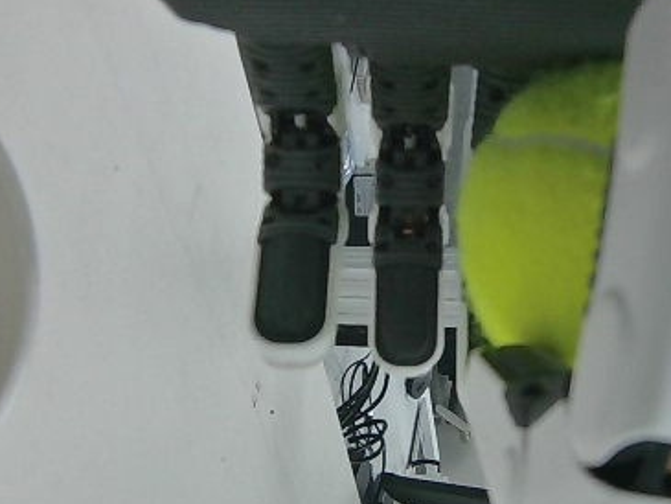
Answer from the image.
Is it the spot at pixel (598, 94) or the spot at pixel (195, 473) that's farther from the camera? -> The farther one is the spot at pixel (195, 473).
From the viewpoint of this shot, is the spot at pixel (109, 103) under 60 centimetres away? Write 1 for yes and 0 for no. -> 1
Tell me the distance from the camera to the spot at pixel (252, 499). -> Estimated at 53.9 centimetres.
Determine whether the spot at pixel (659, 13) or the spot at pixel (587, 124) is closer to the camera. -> The spot at pixel (659, 13), it seems.
